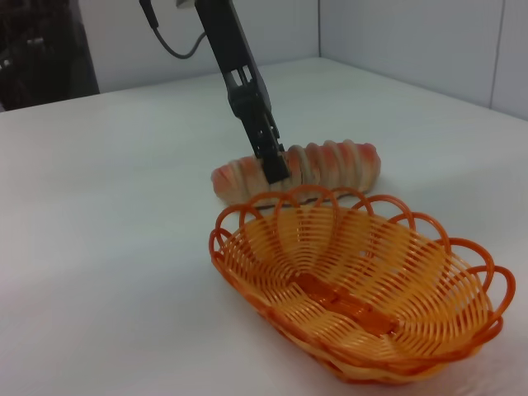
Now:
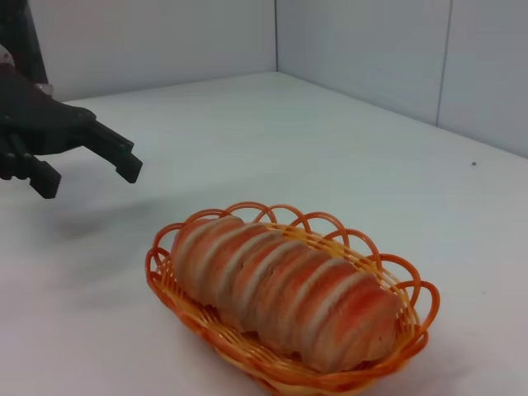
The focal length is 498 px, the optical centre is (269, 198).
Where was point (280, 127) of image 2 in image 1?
[327, 112]
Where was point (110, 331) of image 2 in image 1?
[173, 308]
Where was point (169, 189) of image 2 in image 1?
hidden
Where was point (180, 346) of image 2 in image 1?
[241, 324]
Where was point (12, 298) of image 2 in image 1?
[76, 275]
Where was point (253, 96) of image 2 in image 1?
[297, 81]
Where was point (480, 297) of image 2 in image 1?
out of view
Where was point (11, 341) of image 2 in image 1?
[77, 317]
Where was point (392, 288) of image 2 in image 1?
[462, 273]
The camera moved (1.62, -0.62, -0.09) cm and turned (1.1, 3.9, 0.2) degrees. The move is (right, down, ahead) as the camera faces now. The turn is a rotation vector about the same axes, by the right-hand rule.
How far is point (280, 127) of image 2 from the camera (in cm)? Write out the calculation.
Match in image 1: (327, 112)
Lens distortion: small
Without the rotation = (327, 112) rotated by (-1.1, -3.9, -0.2) degrees = (292, 122)
Disparity in x = 292 - 280 = 12 px
Pixels from centre = 292 - 269 = 23 px
Depth = (focal length * move right - pixels from centre * move ahead) / disparity = (498 * 1.62 - 23 * (-0.09)) / 12 = (806.76 - (-2.07)) / 12 = 808.83 / 12 = 67.4 cm
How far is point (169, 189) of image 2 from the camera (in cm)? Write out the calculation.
Match in image 1: hidden, so can't triangulate
Depth by eye: about 50.1 cm
